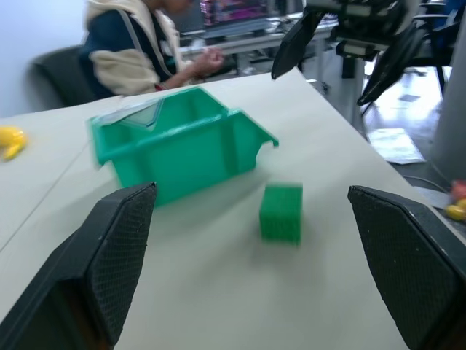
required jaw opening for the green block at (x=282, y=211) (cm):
3.2
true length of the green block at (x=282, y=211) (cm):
5.2
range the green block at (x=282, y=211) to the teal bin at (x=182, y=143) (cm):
11.2
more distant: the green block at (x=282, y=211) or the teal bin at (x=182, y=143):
teal bin
